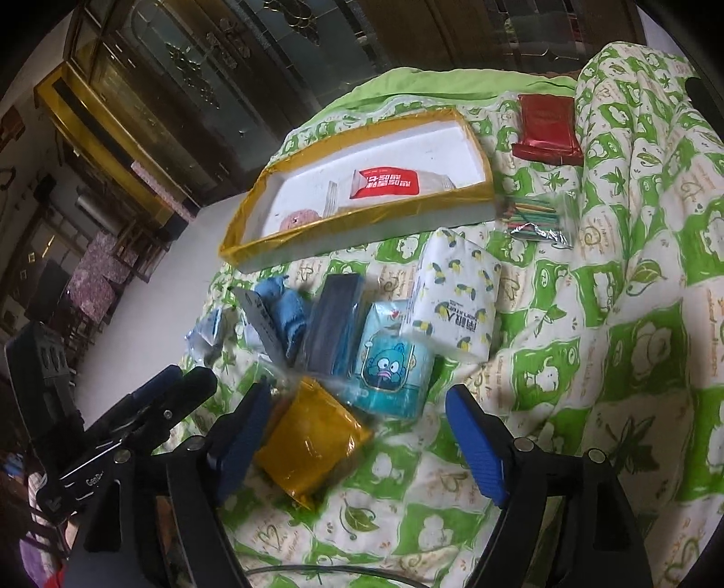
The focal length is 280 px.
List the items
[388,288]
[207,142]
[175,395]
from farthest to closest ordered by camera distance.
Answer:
1. [207,142]
2. [388,288]
3. [175,395]

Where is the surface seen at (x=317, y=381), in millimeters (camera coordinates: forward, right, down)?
(196, -29, 50)

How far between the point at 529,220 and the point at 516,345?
0.346 feet

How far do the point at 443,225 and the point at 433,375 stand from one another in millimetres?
128

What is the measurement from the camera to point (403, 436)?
157 millimetres

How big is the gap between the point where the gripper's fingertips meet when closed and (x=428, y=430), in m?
0.057

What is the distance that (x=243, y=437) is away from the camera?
0.265ft

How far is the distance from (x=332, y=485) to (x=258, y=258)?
0.765 ft

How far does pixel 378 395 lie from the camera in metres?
0.174

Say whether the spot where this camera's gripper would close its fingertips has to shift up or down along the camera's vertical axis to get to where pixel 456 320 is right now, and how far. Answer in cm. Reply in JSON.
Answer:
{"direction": "up", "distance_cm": 3.2}

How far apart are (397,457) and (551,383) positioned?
0.334ft

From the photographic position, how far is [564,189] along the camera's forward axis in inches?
7.01

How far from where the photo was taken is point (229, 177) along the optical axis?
1.785 m

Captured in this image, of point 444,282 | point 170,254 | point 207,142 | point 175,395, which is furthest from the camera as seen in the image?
point 170,254

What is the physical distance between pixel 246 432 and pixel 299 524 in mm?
104

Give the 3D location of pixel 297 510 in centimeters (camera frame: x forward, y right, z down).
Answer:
(14.5, -4.0, 13.0)

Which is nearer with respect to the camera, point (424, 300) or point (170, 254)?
point (424, 300)

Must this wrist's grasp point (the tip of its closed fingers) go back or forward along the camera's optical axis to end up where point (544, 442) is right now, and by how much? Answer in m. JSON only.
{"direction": "back", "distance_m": 0.028}

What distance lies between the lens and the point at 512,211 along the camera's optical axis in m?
0.197

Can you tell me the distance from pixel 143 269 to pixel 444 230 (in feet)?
10.081

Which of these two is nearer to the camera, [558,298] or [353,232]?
[558,298]

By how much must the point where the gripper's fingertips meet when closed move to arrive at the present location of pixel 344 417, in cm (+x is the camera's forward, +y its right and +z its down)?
(4.2, -1.0, 3.2)

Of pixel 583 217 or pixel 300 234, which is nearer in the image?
pixel 583 217

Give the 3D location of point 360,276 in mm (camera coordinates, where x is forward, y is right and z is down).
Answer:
(210, 2, -27)

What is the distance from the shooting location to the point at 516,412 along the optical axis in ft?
0.440

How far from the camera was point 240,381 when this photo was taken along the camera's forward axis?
24.1 cm

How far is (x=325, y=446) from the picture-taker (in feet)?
0.532
